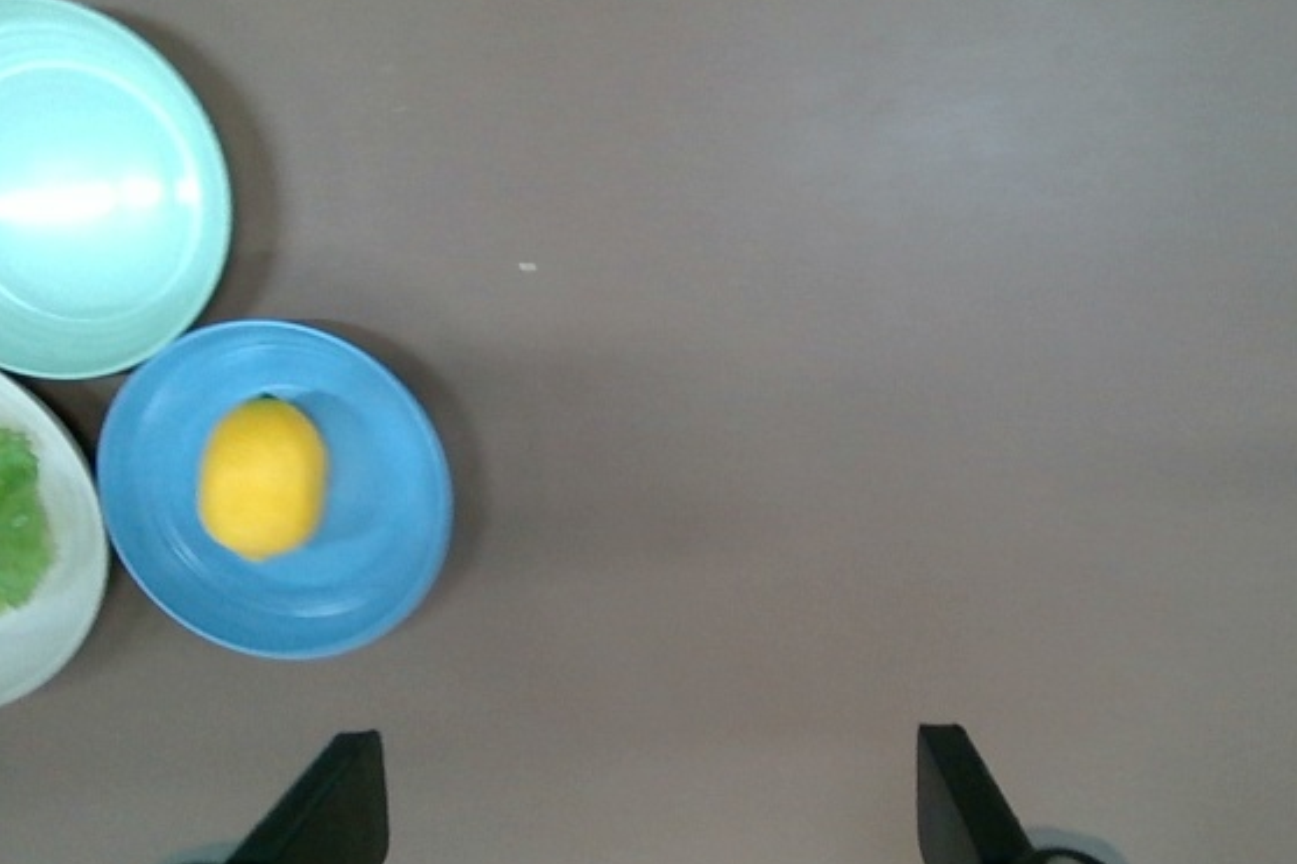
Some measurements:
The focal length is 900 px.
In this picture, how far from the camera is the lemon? about 18.3 inches
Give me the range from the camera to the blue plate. about 20.5 inches
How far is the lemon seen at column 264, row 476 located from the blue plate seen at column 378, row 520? about 2.9 inches
